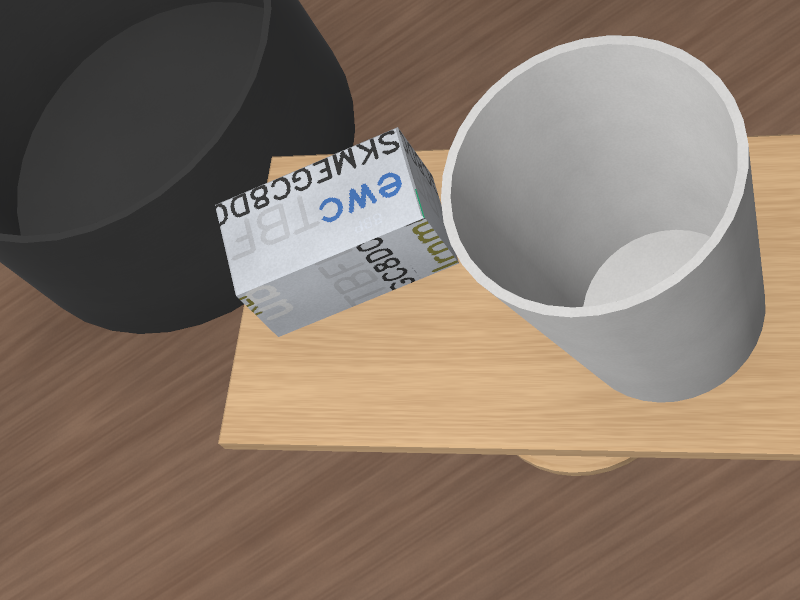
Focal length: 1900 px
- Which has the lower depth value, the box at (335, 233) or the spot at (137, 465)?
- the box at (335, 233)
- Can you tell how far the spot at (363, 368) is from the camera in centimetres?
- about 66.6 cm
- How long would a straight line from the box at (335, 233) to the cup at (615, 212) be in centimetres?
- about 9.5 cm
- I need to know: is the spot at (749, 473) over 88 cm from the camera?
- no
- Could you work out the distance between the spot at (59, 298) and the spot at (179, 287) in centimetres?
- about 5.8 cm
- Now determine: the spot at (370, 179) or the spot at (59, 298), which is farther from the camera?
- the spot at (59, 298)
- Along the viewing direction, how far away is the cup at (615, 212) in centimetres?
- about 63.1 cm
